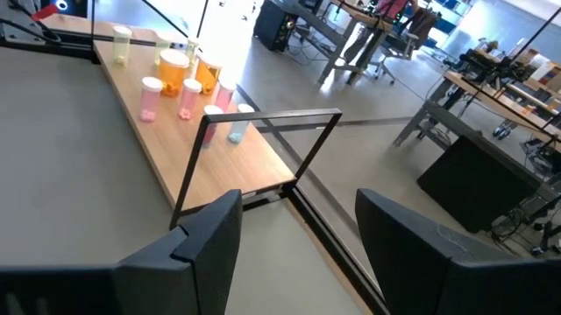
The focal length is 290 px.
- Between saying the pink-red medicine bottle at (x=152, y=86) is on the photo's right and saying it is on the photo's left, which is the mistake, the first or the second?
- the first
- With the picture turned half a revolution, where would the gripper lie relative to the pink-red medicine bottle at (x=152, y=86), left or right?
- left
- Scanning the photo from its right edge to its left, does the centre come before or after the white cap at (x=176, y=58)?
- before
